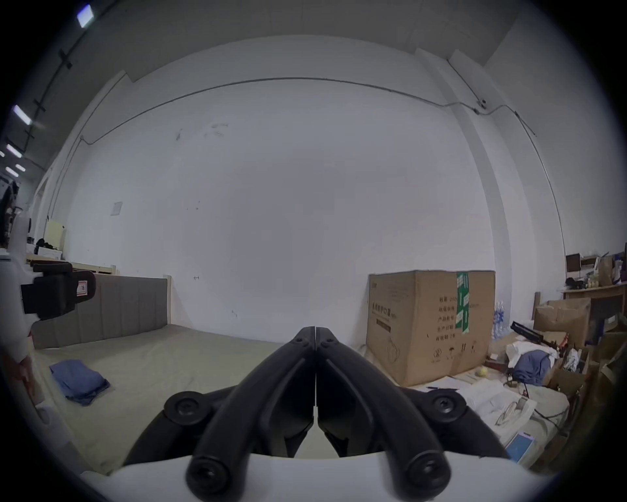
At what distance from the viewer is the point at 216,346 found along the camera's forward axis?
89.5 cm

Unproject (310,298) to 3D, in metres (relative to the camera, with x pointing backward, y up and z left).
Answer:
(-1.219, -0.319, 0.019)

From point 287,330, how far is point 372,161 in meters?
1.467

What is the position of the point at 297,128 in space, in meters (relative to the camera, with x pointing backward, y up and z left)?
(-1.433, 1.101, 0.140)

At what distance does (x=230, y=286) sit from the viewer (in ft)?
3.977

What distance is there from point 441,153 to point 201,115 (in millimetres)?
2605

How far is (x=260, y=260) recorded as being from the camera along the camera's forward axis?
4.097 feet

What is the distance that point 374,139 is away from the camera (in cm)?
143.4

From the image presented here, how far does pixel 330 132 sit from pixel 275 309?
151.8 centimetres

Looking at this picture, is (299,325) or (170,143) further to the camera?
(170,143)

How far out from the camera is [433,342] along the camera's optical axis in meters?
0.596

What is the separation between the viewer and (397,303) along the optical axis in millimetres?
780

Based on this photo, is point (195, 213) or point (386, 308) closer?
point (386, 308)

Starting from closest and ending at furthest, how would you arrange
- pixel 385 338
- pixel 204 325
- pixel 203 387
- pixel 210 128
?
1. pixel 203 387
2. pixel 385 338
3. pixel 204 325
4. pixel 210 128

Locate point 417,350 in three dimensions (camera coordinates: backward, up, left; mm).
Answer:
(-595, -392, -415)

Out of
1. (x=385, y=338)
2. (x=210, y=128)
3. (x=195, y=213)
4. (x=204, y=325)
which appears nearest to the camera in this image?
(x=385, y=338)

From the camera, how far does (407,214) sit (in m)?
1.328

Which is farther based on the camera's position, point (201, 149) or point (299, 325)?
point (201, 149)

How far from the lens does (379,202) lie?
52.57 inches

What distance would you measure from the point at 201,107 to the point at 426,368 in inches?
115.43

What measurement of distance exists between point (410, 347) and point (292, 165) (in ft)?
4.652

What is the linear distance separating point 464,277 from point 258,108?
2.155 metres

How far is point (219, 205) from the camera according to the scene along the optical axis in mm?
1299
